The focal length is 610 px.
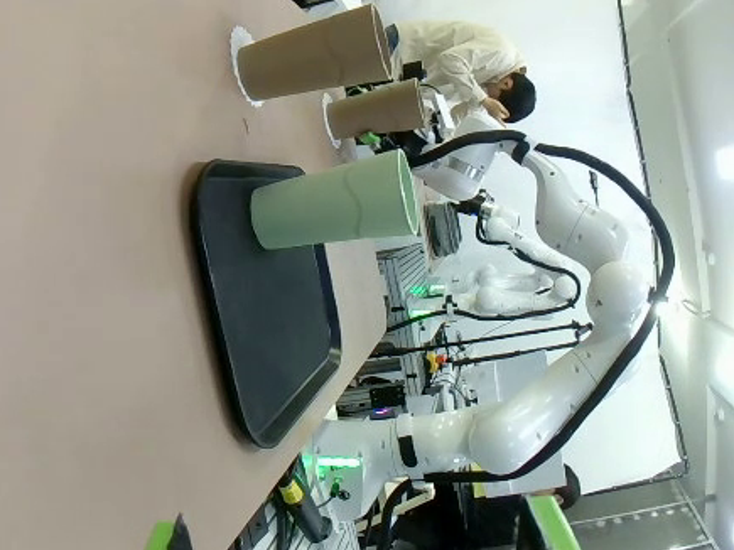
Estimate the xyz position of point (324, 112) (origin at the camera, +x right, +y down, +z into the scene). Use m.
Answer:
(-0.075, -0.292, 1.072)

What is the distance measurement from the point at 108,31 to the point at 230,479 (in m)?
0.36

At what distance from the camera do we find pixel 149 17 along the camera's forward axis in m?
0.46

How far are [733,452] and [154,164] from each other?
4.29m

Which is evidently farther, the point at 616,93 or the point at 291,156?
the point at 616,93

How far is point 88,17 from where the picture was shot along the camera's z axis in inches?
14.57

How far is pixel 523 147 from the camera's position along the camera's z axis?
3.592ft

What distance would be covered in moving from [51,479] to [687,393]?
456.7 cm

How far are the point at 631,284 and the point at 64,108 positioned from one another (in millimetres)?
905

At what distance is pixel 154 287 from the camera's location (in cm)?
41.8

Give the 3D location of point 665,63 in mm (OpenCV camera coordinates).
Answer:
(2130, -1537, 3859)

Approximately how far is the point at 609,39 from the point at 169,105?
11.286 ft

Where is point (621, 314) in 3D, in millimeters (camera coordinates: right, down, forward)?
(432, 64, 976)

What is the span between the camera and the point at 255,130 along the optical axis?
69.4 centimetres

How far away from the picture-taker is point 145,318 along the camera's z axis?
398 millimetres

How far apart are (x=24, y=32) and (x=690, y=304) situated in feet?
14.93

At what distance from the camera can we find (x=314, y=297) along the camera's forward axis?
798 millimetres

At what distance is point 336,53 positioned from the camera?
606 millimetres

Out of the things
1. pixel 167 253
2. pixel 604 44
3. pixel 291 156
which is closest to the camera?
pixel 167 253

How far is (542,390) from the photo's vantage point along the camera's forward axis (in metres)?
0.99

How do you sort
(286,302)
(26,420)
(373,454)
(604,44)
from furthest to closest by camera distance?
(604,44) → (373,454) → (286,302) → (26,420)

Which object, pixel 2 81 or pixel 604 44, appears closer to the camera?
pixel 2 81

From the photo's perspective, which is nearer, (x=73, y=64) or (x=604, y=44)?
(x=73, y=64)
